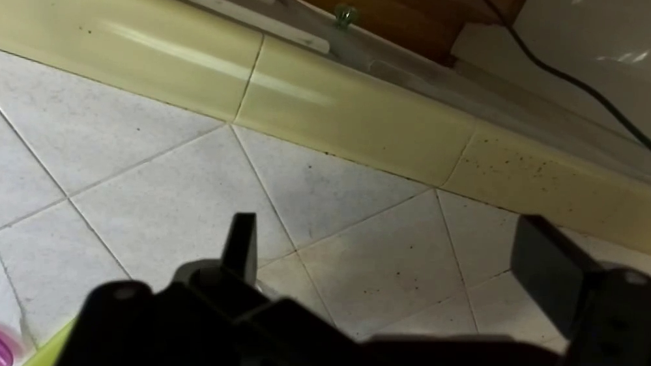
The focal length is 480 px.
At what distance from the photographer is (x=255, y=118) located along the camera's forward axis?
11.26 inches

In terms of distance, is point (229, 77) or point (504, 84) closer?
point (229, 77)

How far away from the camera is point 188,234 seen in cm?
31.4

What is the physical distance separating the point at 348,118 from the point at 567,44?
0.981 metres

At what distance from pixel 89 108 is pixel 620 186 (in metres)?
0.385

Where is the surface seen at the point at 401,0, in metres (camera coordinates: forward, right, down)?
(1.221, 0.190, -0.461)

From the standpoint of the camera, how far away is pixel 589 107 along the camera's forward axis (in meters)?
0.950

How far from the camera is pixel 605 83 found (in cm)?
98.0

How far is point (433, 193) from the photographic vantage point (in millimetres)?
350

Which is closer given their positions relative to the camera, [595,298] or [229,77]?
[595,298]

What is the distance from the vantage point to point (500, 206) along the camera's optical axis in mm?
370

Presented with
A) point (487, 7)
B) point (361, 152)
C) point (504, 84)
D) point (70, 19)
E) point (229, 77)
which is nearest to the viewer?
point (70, 19)

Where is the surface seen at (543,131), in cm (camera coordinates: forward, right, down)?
(43.0, 18.8, -4.5)

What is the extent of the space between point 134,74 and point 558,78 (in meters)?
0.982

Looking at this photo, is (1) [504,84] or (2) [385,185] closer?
(2) [385,185]

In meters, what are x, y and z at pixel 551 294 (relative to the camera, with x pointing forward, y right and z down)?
(0.141, 0.064, 0.032)

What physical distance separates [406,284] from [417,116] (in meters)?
0.143

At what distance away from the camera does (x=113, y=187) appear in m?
0.285

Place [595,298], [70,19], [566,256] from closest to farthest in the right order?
[595,298]
[566,256]
[70,19]

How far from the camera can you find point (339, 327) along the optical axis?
38.9 cm

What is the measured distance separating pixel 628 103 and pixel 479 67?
35.3 cm

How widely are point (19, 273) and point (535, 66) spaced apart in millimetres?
1069

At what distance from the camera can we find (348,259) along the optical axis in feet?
1.175
